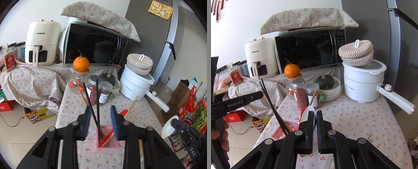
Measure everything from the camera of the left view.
more distant: the surface at (151, 29) or the jar labels at (104, 96) = surface at (151, 29)
the surface at (126, 103) depth value (centimeters) = 48.2
the surface at (107, 129) depth (centimeters) = 23.0
closest to lens, the surface at (92, 51) or the surface at (110, 66) = surface at (92, 51)
